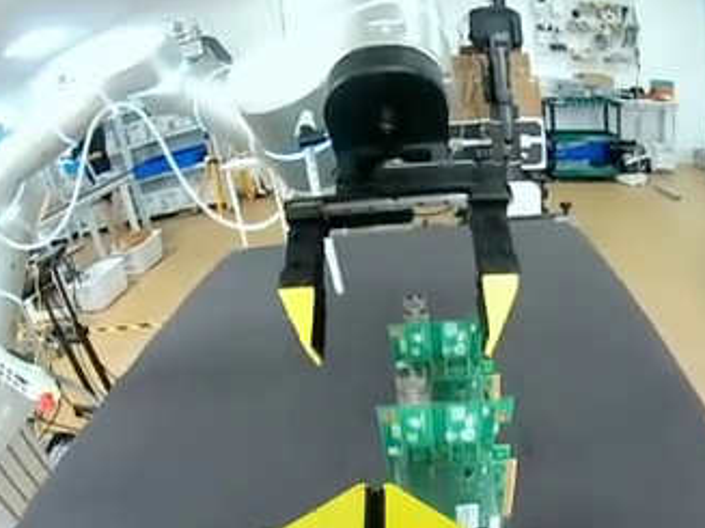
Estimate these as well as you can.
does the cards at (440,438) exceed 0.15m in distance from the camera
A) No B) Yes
B
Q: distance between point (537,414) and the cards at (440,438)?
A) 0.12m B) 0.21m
B
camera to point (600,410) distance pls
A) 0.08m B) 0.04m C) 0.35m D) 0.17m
C
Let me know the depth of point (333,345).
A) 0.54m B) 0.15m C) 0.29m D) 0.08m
A
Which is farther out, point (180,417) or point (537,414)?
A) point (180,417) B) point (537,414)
A
